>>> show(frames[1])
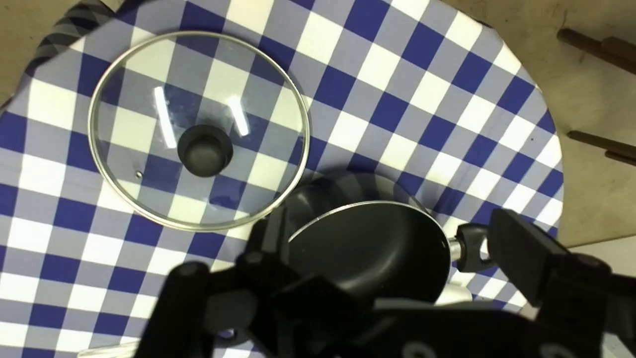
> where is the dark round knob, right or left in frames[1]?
Left.
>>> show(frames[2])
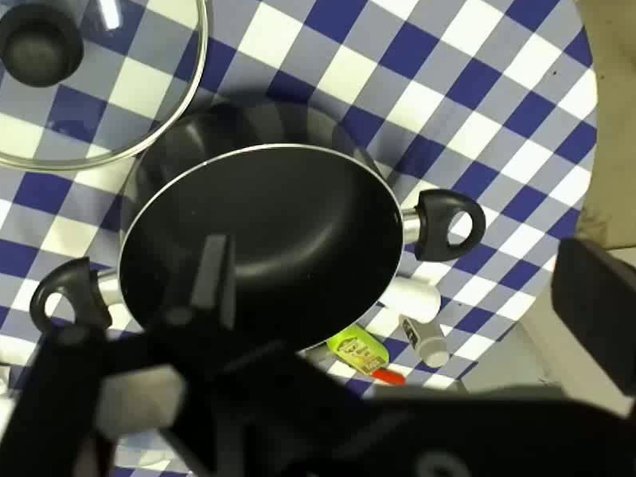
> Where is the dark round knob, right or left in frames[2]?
Left.
